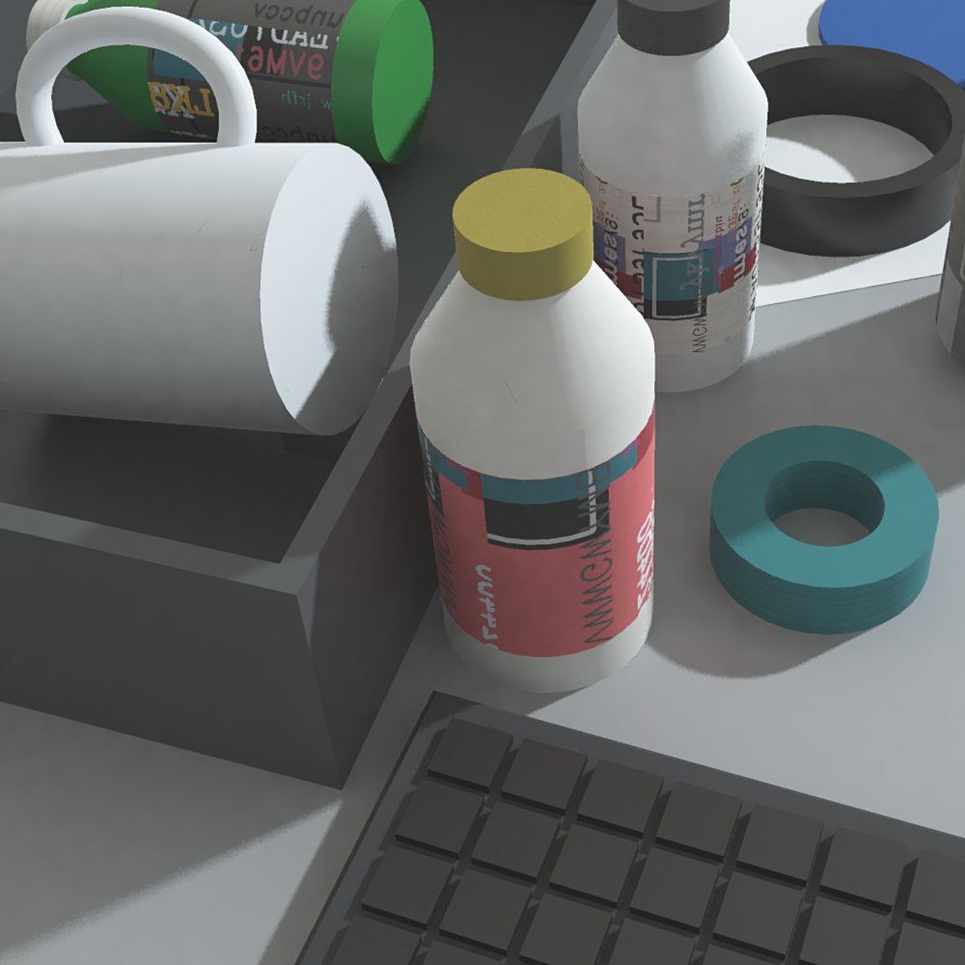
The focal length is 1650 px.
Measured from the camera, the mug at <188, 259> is 42.0 centimetres away.
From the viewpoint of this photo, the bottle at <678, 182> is 44.8 centimetres away.
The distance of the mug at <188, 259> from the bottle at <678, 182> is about 13.4 centimetres.
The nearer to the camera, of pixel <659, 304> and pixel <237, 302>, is pixel <237, 302>.
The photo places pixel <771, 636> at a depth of 43.5 centimetres.
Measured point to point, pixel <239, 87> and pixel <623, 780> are 20.7 centimetres apart.
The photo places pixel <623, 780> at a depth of 38.7 centimetres.
